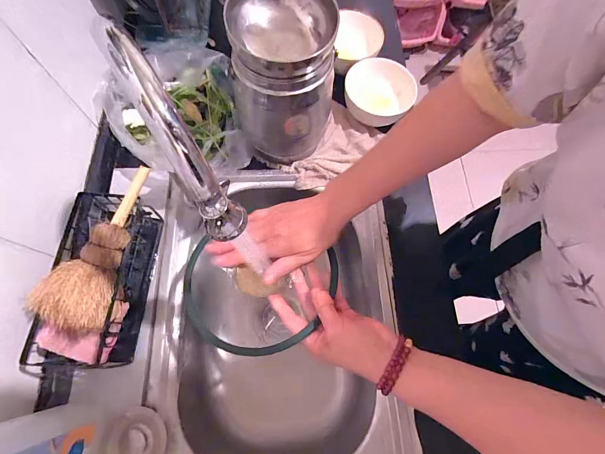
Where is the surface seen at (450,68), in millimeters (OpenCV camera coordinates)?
(797, -852, 1677)

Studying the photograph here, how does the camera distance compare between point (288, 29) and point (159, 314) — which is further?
point (159, 314)

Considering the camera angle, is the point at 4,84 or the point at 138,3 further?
the point at 138,3

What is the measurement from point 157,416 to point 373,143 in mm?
601

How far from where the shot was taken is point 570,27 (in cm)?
22.7

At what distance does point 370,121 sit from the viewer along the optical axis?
610 mm

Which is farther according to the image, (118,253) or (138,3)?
(138,3)

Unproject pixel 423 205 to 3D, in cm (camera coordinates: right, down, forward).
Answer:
(22.9, -4.0, 58.7)

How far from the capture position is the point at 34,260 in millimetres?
464

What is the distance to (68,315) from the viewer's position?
0.38 metres

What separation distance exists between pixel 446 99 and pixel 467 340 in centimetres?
58.9

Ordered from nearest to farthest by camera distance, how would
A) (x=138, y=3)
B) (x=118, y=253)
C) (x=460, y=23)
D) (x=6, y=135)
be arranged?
(x=118, y=253)
(x=6, y=135)
(x=138, y=3)
(x=460, y=23)

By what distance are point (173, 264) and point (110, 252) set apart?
0.432ft

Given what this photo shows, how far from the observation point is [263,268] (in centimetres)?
39.5

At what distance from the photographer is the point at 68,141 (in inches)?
21.74

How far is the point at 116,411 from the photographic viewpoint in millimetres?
436

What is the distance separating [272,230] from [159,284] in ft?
0.85

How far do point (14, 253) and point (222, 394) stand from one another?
0.42 metres

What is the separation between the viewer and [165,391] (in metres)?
0.48

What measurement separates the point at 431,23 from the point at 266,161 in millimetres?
1660

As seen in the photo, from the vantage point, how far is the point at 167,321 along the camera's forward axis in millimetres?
505

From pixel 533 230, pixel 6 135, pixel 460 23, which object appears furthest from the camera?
pixel 460 23

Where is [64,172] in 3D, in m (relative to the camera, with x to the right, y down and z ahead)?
(-0.427, -0.097, 0.560)
